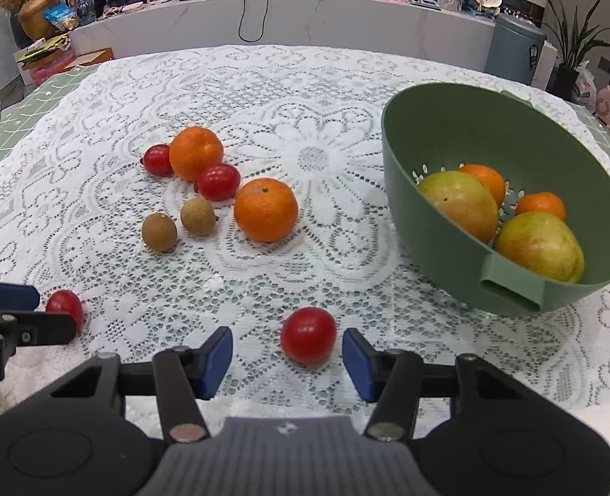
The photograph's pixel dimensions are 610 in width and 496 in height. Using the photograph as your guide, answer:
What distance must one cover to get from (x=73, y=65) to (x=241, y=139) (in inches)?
78.28

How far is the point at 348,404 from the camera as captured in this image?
0.17 m

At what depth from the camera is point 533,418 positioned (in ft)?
0.17

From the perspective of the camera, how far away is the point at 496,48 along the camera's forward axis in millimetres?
1194

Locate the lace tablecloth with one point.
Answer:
(329,158)

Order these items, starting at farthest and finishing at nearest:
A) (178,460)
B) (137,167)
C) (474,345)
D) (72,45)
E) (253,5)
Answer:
(72,45)
(253,5)
(137,167)
(474,345)
(178,460)

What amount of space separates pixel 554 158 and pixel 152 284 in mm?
344

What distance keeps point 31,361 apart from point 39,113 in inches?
18.87

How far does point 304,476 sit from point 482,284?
122mm

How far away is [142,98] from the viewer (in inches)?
15.70

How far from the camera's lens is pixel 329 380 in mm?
184

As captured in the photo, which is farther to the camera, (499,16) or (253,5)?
(253,5)

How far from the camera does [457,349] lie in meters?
0.19

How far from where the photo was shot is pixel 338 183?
0.28 meters

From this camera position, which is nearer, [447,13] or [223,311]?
[223,311]

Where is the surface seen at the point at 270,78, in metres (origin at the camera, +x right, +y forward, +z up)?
(-0.044, 0.414, 0.227)

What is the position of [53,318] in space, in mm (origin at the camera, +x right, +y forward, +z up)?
(-135, 143, -37)

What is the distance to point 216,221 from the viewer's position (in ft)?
0.84
